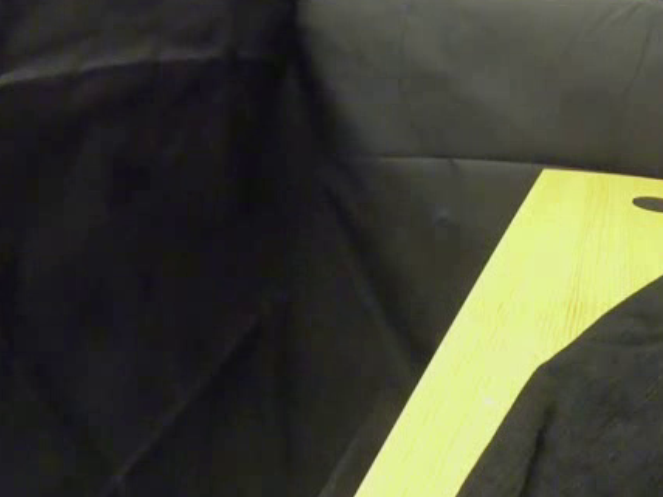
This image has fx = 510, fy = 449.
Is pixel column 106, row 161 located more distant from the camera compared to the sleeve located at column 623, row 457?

yes

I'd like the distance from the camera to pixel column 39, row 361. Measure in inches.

about 12.3 inches

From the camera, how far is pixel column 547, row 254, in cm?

about 31.9 centimetres

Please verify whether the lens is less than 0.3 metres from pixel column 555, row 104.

no

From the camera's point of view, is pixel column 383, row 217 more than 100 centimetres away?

no

